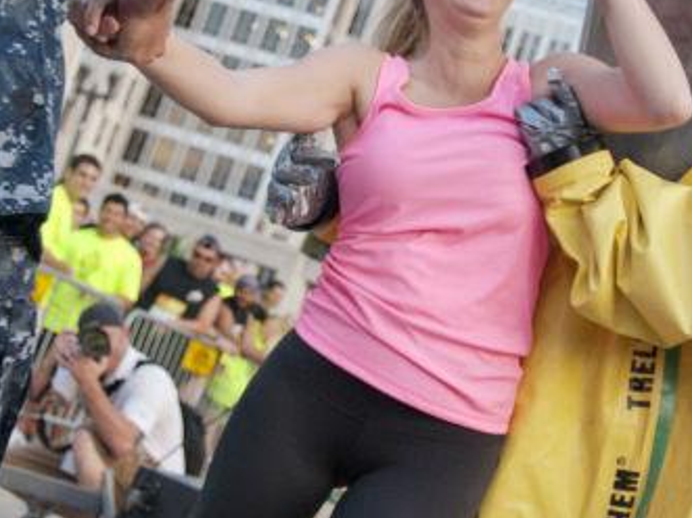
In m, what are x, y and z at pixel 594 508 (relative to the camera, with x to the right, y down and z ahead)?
(0.47, 0.47, 3.47)

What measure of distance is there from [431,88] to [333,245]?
38 centimetres

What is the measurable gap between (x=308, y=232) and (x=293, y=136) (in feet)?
0.69

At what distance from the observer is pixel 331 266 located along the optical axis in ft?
11.5

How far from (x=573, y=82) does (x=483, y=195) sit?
31cm

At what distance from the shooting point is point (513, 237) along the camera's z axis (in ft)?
11.3

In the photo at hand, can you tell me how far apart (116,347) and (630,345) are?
16.8ft

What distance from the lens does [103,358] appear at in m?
8.35

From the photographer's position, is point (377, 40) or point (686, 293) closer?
point (686, 293)

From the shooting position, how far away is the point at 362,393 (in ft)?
11.0

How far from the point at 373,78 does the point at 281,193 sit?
0.31 meters

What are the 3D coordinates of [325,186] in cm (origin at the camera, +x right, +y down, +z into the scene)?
(-4, -15, 367)

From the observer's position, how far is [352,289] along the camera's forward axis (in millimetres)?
3418

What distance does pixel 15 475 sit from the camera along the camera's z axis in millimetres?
7764

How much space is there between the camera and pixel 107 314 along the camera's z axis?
8445mm

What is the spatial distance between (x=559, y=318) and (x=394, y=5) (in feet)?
2.72

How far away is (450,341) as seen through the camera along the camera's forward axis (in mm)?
3366

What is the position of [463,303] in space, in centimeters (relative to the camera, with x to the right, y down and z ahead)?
(22, 8, 338)

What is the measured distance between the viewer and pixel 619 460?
3481 mm
